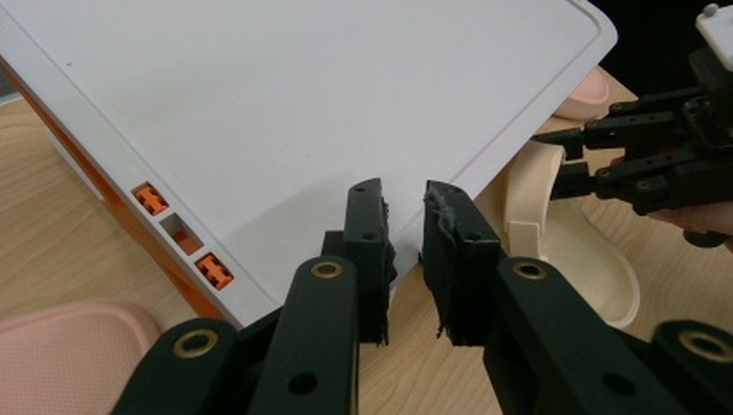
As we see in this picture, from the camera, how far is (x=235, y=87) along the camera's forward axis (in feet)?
0.414

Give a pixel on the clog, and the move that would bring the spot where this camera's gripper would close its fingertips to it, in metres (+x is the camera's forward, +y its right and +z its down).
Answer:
[573, 260], offset (0.218, 0.172, 0.044)

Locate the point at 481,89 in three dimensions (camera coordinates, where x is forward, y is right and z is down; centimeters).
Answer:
(15.5, 4.7, -4.9)

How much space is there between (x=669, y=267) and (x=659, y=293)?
37 mm

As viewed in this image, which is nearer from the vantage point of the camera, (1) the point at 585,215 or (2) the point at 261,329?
(2) the point at 261,329

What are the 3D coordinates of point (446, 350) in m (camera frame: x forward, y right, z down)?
(0.273, 0.059, 0.104)

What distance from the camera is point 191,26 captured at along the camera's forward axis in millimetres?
133

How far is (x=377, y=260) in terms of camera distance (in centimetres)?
7.5

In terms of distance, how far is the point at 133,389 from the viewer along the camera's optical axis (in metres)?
0.050

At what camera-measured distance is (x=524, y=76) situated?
0.165 meters

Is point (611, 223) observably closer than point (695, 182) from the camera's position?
No

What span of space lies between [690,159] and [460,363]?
191 millimetres

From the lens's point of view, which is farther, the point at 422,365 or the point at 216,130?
the point at 422,365

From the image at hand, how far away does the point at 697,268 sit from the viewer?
1.220 ft

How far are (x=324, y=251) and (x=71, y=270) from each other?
0.240 m

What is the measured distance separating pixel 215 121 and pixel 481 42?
12.2 centimetres

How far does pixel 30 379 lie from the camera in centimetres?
20.8

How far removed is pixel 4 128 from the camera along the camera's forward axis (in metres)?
0.271
